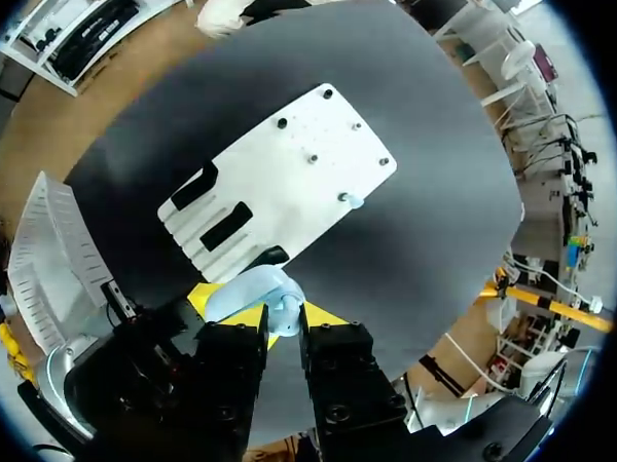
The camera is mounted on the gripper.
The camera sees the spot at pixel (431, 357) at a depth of 701 mm.
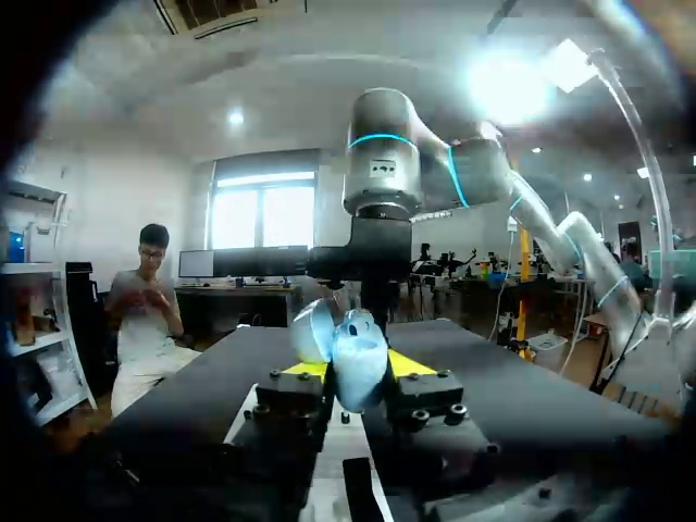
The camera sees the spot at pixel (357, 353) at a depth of 95 mm.
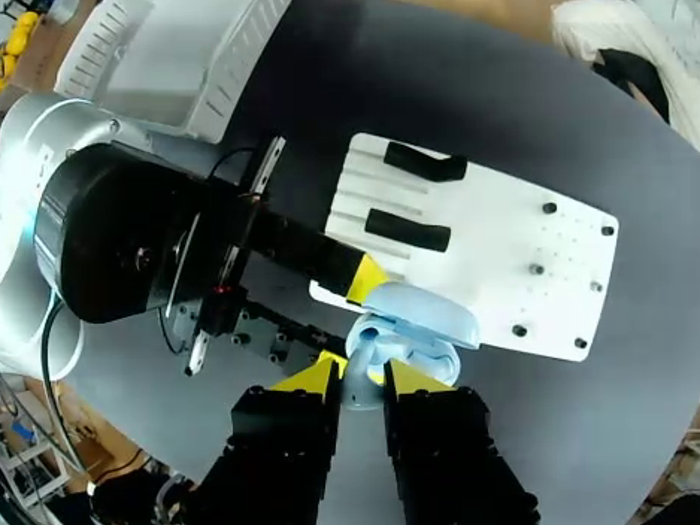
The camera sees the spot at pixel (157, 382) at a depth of 322 mm.
